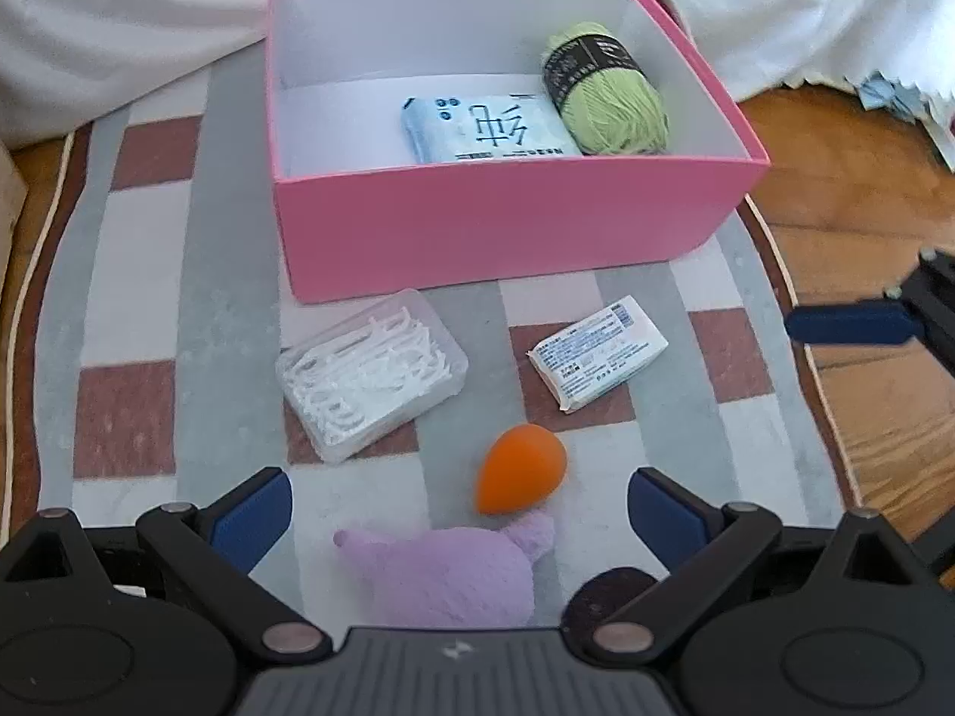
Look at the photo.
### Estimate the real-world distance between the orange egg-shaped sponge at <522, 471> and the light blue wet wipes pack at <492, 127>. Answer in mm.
244 millimetres.

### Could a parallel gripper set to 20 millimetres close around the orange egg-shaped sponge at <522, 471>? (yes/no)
No.

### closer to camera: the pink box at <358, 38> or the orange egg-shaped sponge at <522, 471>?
The orange egg-shaped sponge.

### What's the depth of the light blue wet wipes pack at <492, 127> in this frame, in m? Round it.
0.38 metres.

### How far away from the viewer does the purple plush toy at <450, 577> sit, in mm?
240 millimetres.

